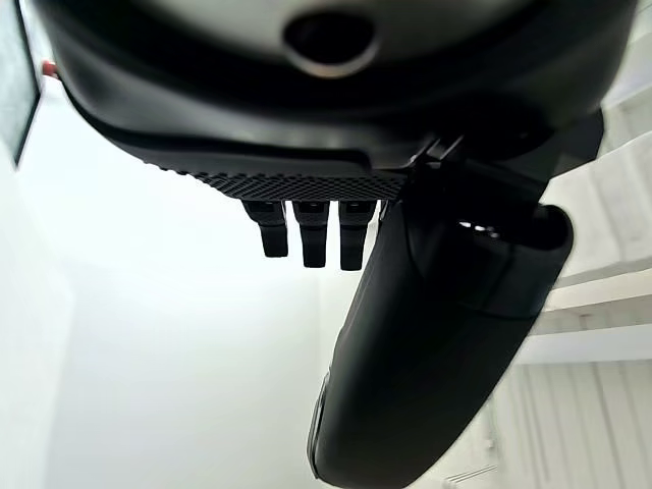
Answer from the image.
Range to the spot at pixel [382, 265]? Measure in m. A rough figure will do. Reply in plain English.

It's roughly 0.07 metres from the lens.

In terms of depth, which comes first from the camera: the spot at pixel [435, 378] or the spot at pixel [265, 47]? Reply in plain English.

The closer one is the spot at pixel [265, 47].

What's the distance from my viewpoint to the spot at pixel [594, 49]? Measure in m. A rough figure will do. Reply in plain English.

Approximately 0.04 metres.

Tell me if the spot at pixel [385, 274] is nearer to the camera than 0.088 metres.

Yes

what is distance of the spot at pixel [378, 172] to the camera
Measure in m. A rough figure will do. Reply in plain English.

Approximately 0.06 metres.

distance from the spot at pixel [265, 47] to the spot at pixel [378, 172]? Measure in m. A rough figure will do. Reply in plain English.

That's roughly 0.03 metres.

